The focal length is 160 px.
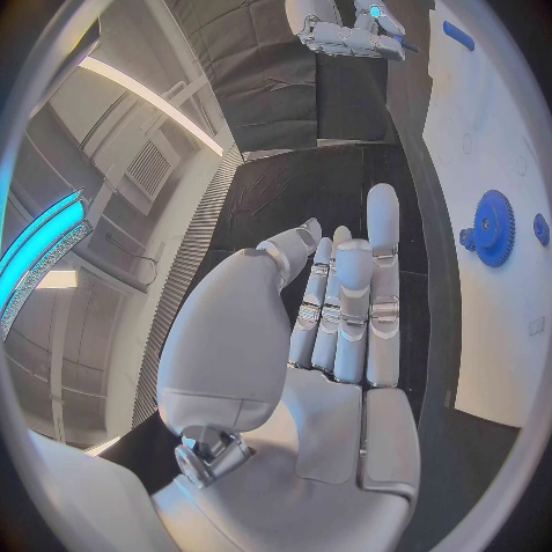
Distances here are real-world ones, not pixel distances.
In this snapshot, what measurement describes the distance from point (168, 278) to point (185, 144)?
1.602 m

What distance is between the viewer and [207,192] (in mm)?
1542

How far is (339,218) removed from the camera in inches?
31.67

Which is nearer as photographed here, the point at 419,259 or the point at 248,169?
the point at 419,259

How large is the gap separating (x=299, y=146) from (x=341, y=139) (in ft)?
1.067

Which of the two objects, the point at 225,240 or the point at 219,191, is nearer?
the point at 225,240

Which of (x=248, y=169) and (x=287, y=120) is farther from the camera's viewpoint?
(x=248, y=169)

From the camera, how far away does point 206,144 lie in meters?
1.462

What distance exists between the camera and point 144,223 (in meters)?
1.545

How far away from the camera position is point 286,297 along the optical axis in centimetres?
71.6

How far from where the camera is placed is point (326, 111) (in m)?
0.792

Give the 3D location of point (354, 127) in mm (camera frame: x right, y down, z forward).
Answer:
(529, -808, 810)

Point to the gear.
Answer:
(493, 227)

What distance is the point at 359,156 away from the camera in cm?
87.4

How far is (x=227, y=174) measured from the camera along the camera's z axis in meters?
1.520

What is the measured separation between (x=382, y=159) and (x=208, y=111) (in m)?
2.428

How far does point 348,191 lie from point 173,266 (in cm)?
157.9

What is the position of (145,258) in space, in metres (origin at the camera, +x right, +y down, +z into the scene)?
(-1.635, -0.175, 1.572)
